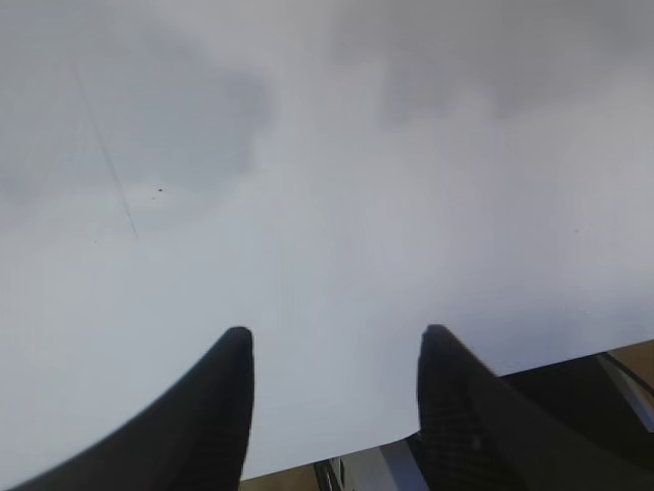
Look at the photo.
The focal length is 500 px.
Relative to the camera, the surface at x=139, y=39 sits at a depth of 0.210 metres.
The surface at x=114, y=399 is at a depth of 0.251 metres.
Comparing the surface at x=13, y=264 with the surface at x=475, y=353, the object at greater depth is the surface at x=475, y=353.
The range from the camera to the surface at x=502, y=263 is 0.261 metres.
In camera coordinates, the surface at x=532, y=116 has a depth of 0.242 metres.
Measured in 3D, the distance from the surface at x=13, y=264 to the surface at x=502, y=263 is 0.233 metres.
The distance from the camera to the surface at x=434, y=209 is 0.248 metres.
